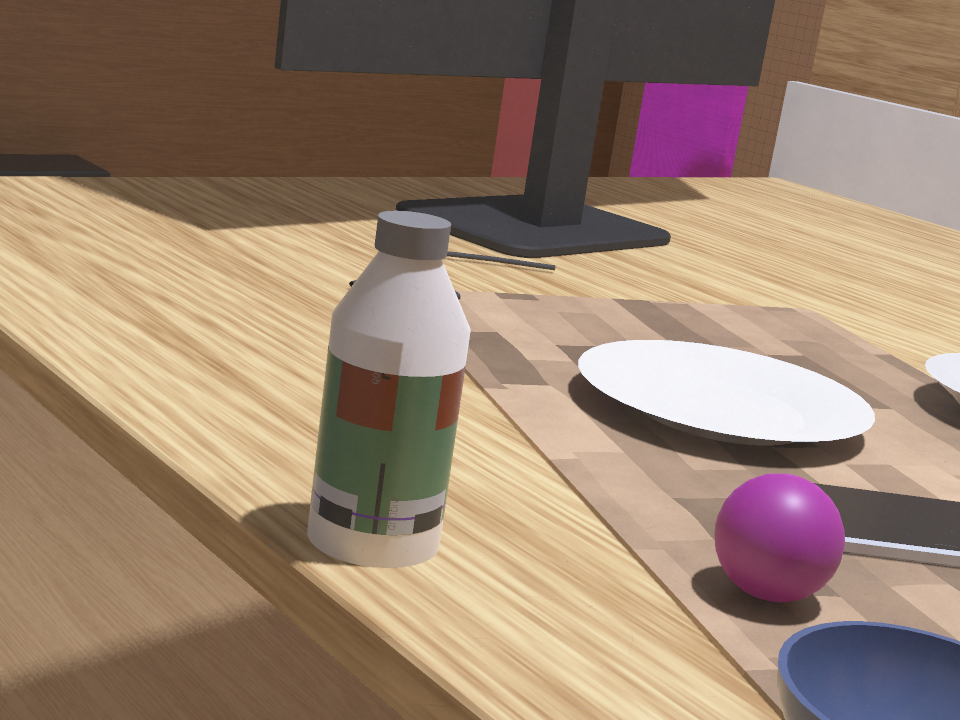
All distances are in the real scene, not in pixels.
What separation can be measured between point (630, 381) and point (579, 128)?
0.451 meters

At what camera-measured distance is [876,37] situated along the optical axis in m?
2.075

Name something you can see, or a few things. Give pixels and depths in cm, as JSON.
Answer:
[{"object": "ball", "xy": [779, 537], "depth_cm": 58.4}, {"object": "bottle", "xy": [391, 401], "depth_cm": 57.4}]

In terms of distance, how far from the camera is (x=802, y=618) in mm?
601

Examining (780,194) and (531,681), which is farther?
(780,194)

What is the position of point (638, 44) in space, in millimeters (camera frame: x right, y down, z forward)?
(147, -292, 1324)

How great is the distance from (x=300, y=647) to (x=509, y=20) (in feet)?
4.704

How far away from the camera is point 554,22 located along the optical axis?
1225 mm

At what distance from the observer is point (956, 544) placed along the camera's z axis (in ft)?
2.240

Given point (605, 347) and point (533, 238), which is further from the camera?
point (533, 238)

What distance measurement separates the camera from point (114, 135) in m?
4.046

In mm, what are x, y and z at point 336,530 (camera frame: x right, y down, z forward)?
(-60, 71, 596)

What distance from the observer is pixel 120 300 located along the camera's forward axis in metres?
0.909

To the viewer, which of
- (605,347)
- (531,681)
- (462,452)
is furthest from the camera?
(605,347)

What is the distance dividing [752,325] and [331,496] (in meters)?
0.547

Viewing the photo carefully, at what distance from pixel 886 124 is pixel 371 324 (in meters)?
1.266

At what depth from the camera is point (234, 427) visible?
2.382 ft

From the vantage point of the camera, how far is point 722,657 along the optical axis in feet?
1.848
